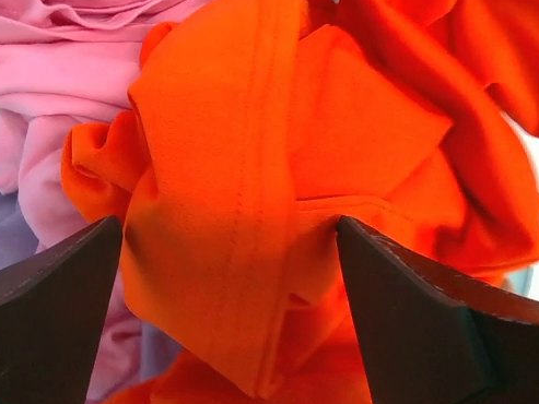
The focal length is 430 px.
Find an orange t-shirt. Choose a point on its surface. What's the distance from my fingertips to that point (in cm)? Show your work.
Where the fingertips would meet: pixel (227, 226), depth ≈ 14.9 cm
Orange t-shirt: pixel (257, 165), depth ≈ 14.2 cm
Ahead = object depth - fingertip depth = 14.2 - 14.9 = -0.7 cm
Right of the fingertips ≈ 1.0 cm
Down from the fingertips ≈ -2.1 cm
Distance = √(ahead² + right² + down²) = √((-0.7)² + 1.0² + (-2.1)²) = 2.4 cm
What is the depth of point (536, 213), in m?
0.175
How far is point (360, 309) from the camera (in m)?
0.122
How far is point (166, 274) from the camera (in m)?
0.144
